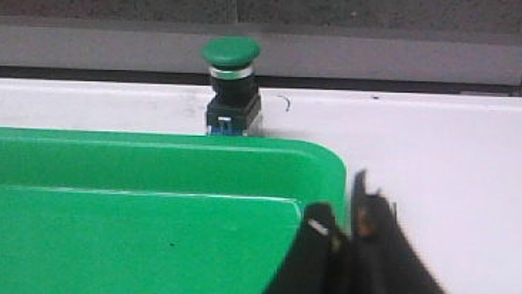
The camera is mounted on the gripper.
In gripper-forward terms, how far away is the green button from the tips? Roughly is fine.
About 32 cm along the axis.

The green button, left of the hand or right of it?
left

